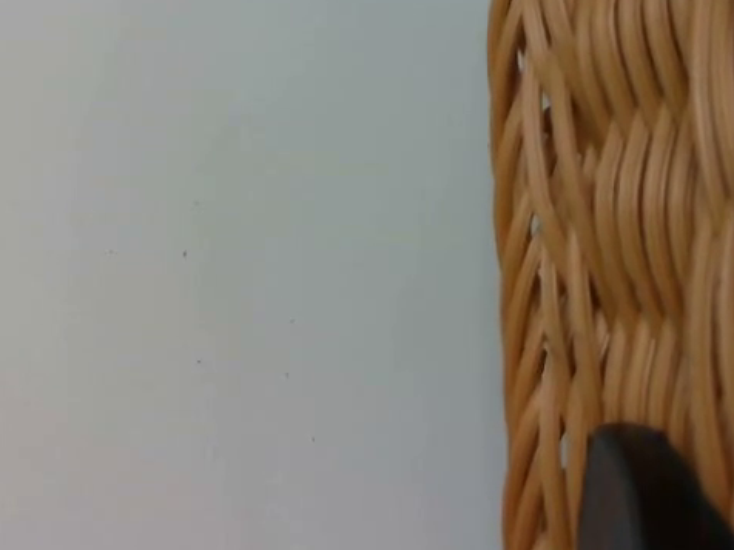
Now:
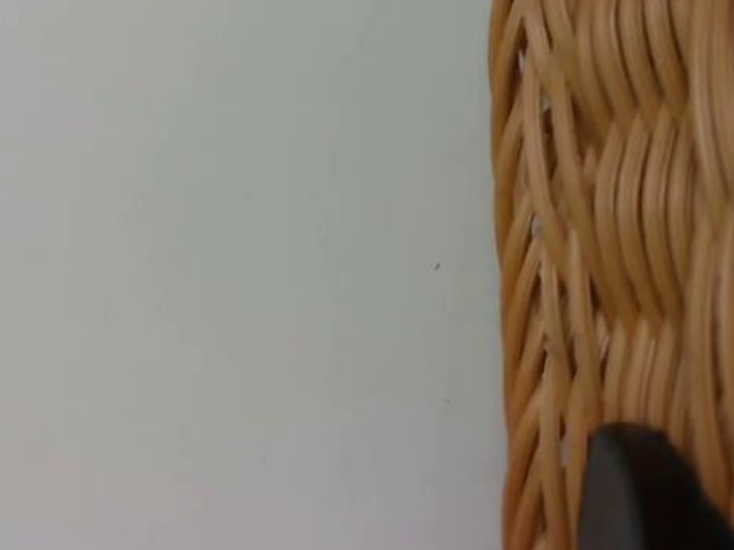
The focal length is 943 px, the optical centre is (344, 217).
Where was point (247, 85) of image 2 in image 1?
[4, 119]
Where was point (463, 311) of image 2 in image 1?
[207, 295]
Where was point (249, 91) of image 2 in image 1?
[6, 124]
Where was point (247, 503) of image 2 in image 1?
[16, 458]
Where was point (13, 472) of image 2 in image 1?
out of view
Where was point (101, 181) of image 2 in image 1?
out of view
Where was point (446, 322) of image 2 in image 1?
[191, 304]
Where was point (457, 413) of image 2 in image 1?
[204, 377]
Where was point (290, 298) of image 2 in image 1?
[49, 290]
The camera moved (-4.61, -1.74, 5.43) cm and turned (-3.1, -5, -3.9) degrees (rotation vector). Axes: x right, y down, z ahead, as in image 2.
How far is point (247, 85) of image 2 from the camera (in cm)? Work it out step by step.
Match in image 1: (4, 119)
Lens distortion: small
Without the rotation = (4, 119) rotated by (3.1, 5, 3.9) degrees = (101, 51)
Shift in x = 101 - 247 = -146 px
Pixels from centre = 101 - 344 = -243 px
Depth = (focal length * move right - pixels from centre * move ahead) / shift = (943 * (-4.61) - (-243) * 5.43) / (-146) = (-4347.23 - (-1319.49)) / (-146) = -3027.74 / (-146) = 20.7 cm
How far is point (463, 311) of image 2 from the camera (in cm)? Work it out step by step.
Match in image 1: (207, 295)
Lens distortion: small
Without the rotation = (207, 295) rotated by (3.1, 5, 3.9) degrees = (287, 237)
Shift in x = 287 - 463 = -176 px
Pixels from centre = 287 - 344 = -57 px
Depth = (focal length * move right - pixels from centre * move ahead) / shift = (943 * (-4.61) - (-57) * 5.43) / (-176) = (-4347.23 - (-309.51)) / (-176) = -4037.72 / (-176) = 22.9 cm
